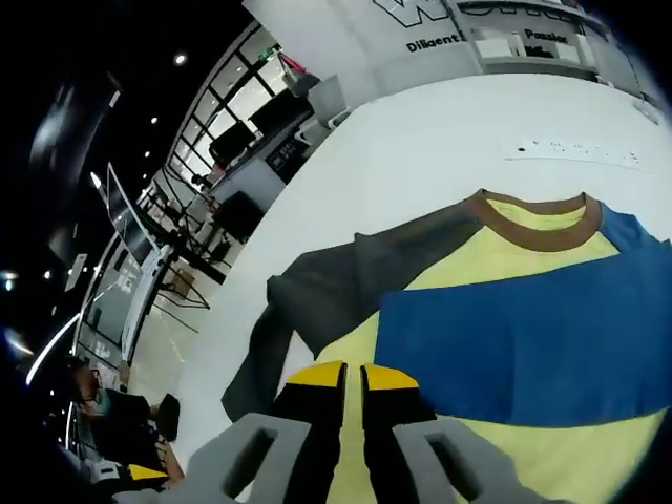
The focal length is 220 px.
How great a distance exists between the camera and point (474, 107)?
314 mm

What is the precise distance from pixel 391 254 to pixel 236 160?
2.67 metres

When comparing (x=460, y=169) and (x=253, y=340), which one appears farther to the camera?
(x=460, y=169)

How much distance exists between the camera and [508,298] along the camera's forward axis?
4.83 inches

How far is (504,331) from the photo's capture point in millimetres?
113

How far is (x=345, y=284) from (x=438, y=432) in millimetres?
165

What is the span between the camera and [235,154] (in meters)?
2.14

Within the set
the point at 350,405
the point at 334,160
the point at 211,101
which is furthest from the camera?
the point at 211,101

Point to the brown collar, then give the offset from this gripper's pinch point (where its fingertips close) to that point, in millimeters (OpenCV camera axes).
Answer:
(530, 213), offset (148, -99, 15)

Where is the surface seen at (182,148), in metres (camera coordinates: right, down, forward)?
(-4.246, -2.933, 3.863)

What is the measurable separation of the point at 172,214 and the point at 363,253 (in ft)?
9.93

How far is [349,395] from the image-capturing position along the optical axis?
14.3 cm

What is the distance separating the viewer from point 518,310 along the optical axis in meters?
0.11

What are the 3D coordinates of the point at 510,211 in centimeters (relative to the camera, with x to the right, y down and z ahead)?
(14.2, -4.6, 15.3)

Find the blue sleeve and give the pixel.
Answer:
[525, 336]

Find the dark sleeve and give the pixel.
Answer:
(324, 284)

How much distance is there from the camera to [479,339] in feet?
0.39

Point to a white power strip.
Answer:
(583, 153)

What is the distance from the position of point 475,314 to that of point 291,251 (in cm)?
25.0

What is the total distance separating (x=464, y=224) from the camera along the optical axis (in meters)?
0.18

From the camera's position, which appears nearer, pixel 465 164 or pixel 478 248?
pixel 478 248
